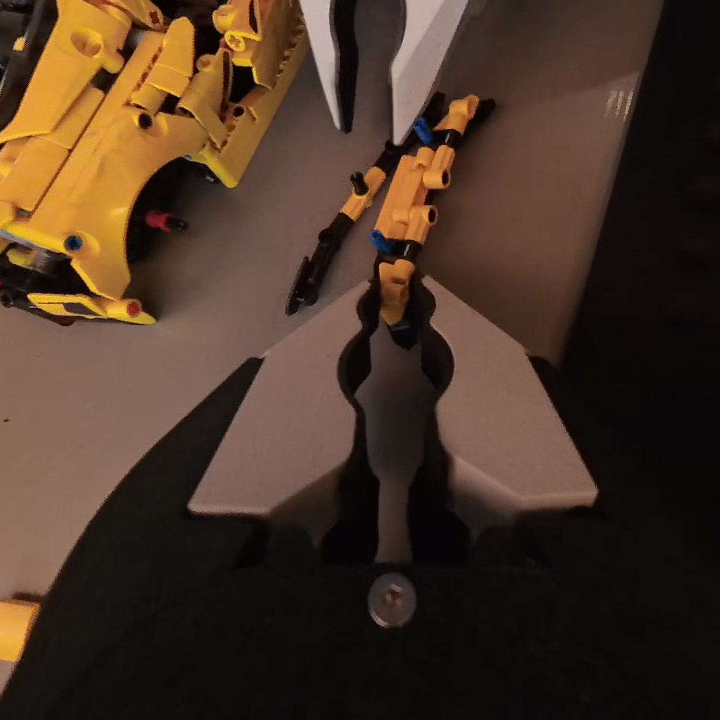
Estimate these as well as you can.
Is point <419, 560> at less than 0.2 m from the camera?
yes
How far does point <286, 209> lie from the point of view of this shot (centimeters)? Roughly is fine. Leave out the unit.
17
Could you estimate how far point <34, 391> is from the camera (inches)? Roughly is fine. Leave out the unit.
7
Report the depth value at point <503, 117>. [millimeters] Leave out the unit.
157
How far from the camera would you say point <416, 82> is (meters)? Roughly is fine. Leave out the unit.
0.13
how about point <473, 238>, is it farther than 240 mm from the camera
no
